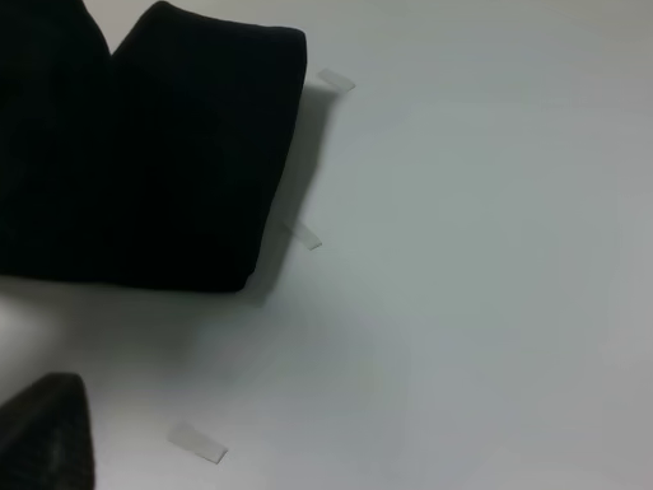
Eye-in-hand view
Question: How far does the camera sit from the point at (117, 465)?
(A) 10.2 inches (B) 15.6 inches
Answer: B

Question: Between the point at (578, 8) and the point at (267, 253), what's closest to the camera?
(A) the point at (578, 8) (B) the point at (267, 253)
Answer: B

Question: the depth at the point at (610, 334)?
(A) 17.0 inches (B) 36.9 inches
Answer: A

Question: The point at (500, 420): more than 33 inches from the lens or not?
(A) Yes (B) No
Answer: B

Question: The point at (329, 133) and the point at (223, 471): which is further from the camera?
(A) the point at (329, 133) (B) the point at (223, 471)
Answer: A

